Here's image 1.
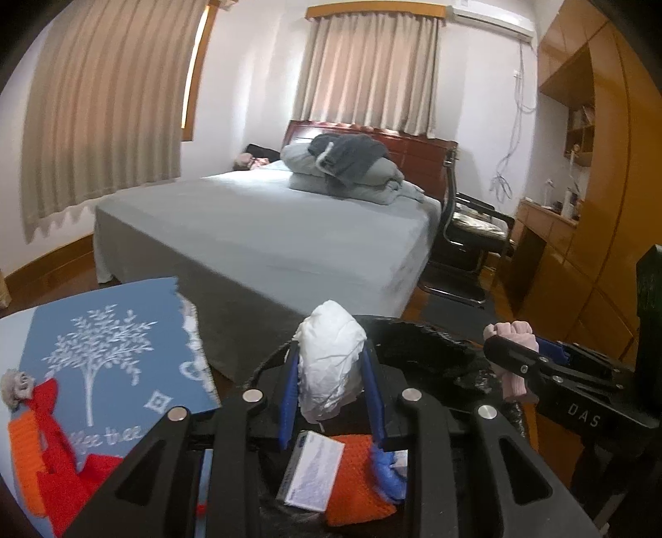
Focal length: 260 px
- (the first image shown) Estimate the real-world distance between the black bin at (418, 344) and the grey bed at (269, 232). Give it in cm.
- The black bin at (418, 344) and the grey bed at (269, 232) are 58.6 centimetres apart.
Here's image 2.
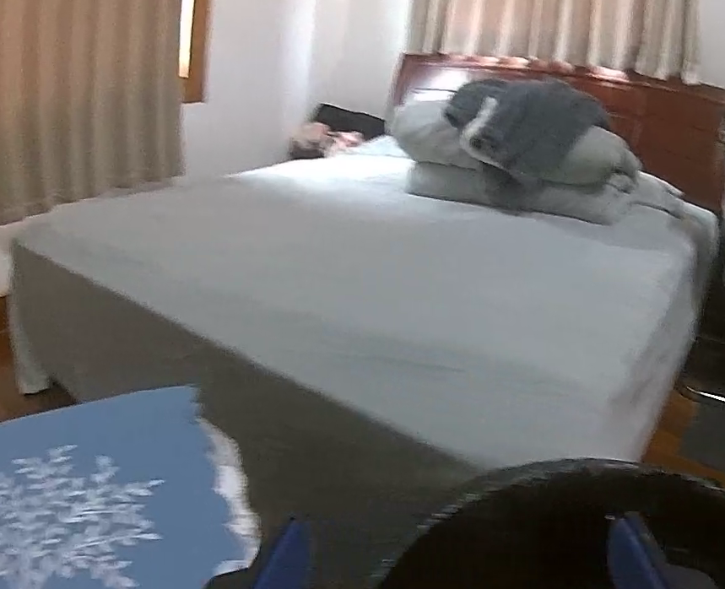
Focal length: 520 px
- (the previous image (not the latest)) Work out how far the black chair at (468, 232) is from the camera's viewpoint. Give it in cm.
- The black chair at (468, 232) sits 130.9 centimetres from the camera.
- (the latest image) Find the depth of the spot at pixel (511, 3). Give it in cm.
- In camera coordinates, the spot at pixel (511, 3) has a depth of 217.2 centimetres.
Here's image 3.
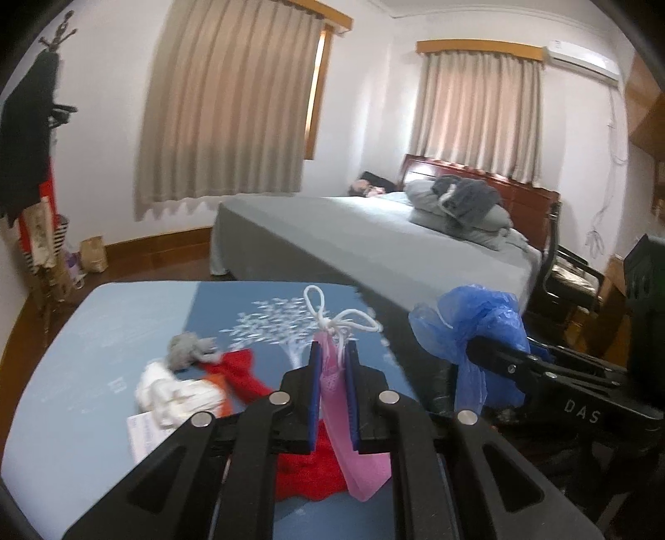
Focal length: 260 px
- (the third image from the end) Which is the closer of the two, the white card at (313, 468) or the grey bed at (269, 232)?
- Out of the white card at (313, 468) and the grey bed at (269, 232), closest to the camera is the white card.
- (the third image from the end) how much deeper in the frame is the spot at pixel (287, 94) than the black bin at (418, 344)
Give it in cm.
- Behind the black bin at (418, 344), at a greater camera distance, sits the spot at pixel (287, 94), by 194.2 centimetres.
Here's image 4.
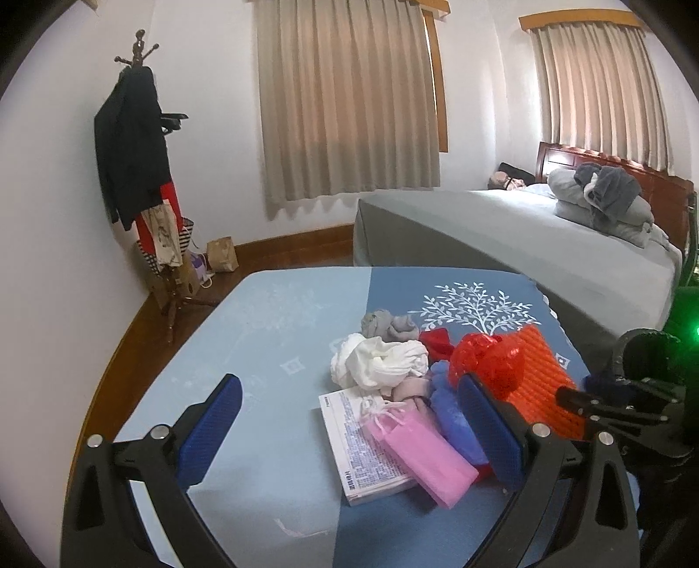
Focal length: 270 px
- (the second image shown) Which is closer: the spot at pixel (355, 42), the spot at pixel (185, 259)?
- Of the spot at pixel (355, 42) and the spot at pixel (185, 259), nearest the camera position is the spot at pixel (185, 259).
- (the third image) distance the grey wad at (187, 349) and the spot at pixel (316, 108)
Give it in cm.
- The direct distance between the grey wad at (187, 349) and the spot at pixel (316, 108) works out to 262.5 centimetres.
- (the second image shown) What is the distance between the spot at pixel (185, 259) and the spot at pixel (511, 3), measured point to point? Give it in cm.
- A string stretched from the spot at pixel (185, 259) to the spot at pixel (511, 3) would measure 207.8 centimetres.
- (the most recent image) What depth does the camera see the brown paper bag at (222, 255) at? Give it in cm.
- By my estimate, the brown paper bag at (222, 255) is 186.9 centimetres from the camera.
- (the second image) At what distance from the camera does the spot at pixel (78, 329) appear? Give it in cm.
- Seen from the camera, the spot at pixel (78, 329) lies at a depth of 109.7 centimetres.
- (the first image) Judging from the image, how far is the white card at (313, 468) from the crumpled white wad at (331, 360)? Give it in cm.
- The direct distance between the white card at (313, 468) and the crumpled white wad at (331, 360) works out to 21.9 centimetres.
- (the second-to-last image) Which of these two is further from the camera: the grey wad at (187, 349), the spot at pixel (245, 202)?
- As for the grey wad at (187, 349) and the spot at pixel (245, 202), the farther away is the spot at pixel (245, 202).
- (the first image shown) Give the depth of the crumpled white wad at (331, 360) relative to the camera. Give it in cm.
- The camera depth at the crumpled white wad at (331, 360) is 10.0 centimetres.
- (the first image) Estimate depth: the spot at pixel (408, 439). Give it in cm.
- The estimated depth of the spot at pixel (408, 439) from the camera is 6.2 centimetres.
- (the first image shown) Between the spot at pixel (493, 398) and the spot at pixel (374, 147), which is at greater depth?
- Checking the spot at pixel (493, 398) against the spot at pixel (374, 147), the farther from the camera turns out to be the spot at pixel (374, 147).
